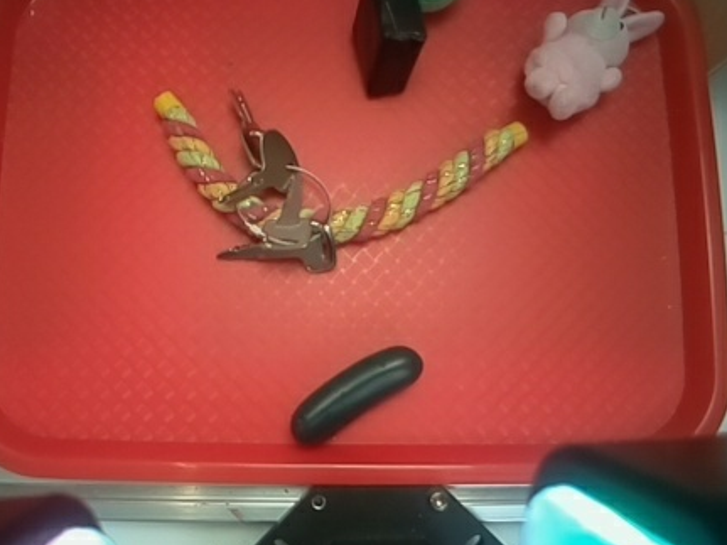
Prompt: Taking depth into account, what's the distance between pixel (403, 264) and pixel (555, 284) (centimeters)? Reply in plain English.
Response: Around 8.3 centimetres.

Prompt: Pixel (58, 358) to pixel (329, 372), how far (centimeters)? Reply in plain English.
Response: Looks like 14.2 centimetres.

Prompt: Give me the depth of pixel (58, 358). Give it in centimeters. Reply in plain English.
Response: Roughly 27.6 centimetres from the viewpoint.

